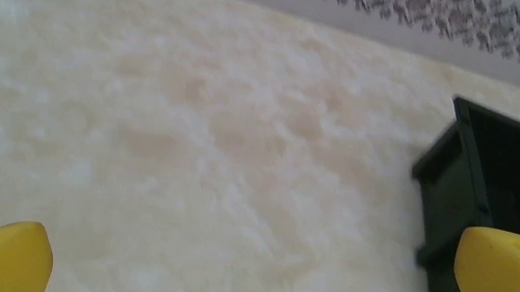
Suppose a toy car drives from the black bin @ (496, 171) straight to the photo's left side. Does it have to cross the middle of the photo?

Yes

To blur out the part of the black bin @ (496, 171) for privacy, which half of the image can stay sharp, left or right?

Left

